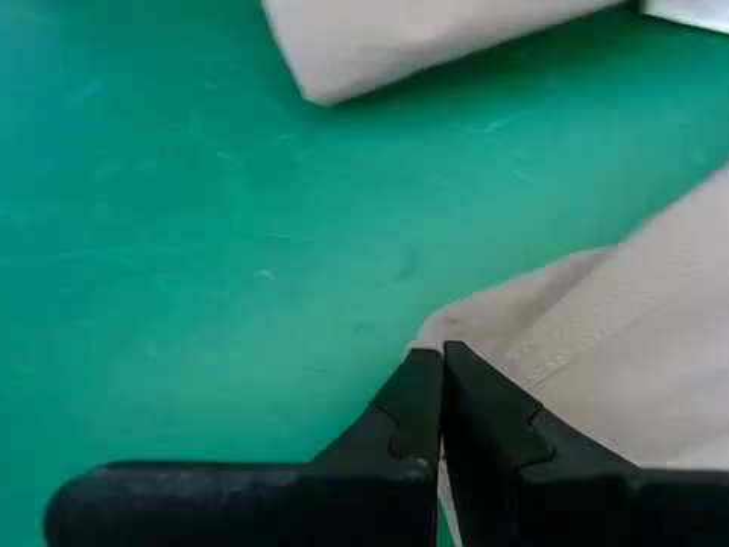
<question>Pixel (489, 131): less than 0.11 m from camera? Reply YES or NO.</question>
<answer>NO</answer>
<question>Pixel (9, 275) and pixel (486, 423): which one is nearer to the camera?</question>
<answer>pixel (486, 423)</answer>
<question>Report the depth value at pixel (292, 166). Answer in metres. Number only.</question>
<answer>0.164</answer>
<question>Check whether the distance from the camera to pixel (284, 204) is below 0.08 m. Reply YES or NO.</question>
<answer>NO</answer>
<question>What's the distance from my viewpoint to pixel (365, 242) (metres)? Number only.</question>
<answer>0.156</answer>
